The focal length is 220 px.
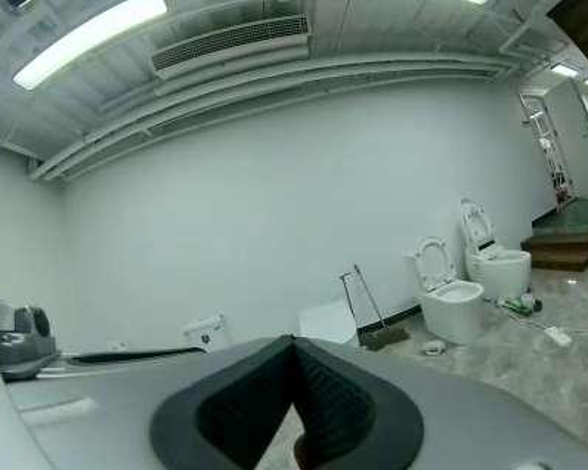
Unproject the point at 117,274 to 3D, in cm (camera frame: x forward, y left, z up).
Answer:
(172.4, 160.7, -36.4)

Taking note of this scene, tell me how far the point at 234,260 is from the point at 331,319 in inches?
35.64

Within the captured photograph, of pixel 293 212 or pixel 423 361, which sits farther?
pixel 293 212

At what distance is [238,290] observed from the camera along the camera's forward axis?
1.814m

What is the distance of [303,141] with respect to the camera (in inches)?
73.20

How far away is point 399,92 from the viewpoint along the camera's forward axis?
6.396ft

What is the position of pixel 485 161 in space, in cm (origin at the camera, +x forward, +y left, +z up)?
(196.9, -214.4, 81.0)

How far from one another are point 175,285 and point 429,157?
8.696 feet

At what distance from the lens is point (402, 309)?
1911 millimetres

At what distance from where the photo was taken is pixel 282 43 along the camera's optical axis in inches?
61.00

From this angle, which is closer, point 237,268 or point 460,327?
point 460,327

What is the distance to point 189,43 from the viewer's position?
1348mm

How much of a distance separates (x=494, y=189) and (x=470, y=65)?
5.077 ft

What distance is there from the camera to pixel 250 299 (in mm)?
1818

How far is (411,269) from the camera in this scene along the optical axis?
1.677m

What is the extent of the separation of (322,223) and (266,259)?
55.6cm

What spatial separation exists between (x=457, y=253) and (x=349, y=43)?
2.308 m

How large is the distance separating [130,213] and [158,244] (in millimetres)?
386

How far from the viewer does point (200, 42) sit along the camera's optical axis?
53.87 inches

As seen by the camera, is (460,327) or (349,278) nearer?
(460,327)

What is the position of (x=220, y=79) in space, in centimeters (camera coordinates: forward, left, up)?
(156.7, 60.7, 128.1)
